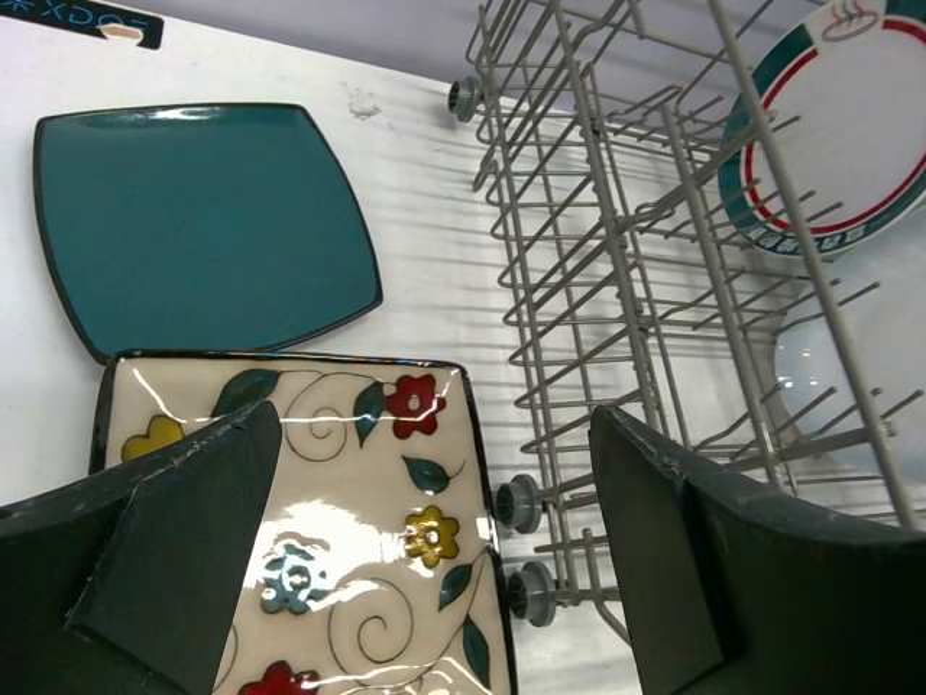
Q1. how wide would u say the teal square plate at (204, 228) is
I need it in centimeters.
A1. 18.7 centimeters

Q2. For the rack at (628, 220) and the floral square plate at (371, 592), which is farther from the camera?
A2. the floral square plate

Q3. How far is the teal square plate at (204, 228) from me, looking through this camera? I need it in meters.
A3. 0.355 meters

